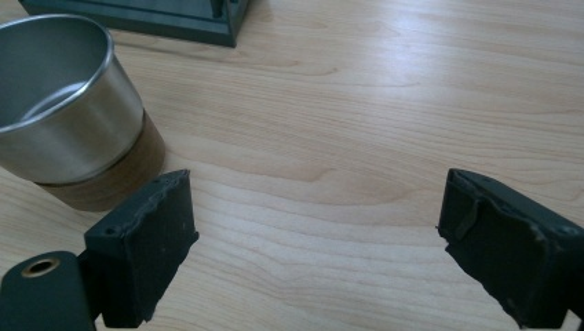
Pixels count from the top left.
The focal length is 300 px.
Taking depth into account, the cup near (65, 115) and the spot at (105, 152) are 0.030m apart.
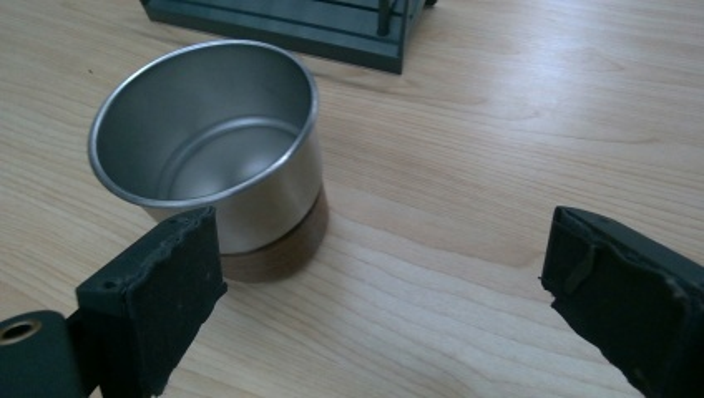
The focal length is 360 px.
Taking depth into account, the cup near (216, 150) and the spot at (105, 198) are 0.094m apart.
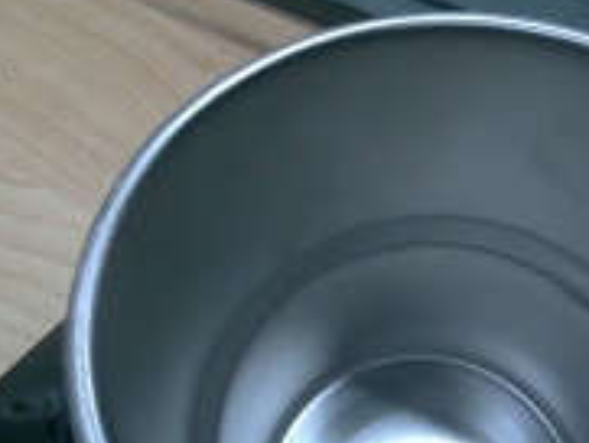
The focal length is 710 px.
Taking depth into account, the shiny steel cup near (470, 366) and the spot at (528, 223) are 0.032m apart.
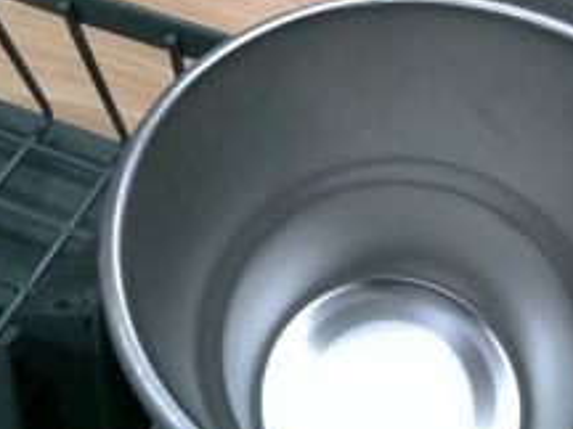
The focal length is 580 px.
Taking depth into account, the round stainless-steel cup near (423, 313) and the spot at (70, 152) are 0.129m apart.
